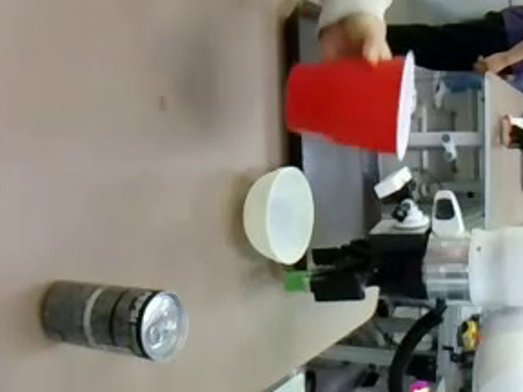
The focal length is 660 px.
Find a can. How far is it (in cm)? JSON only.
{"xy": [142, 322], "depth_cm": 49.9}
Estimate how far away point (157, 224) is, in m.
0.718
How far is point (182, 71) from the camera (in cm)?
73.4
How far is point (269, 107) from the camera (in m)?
0.930
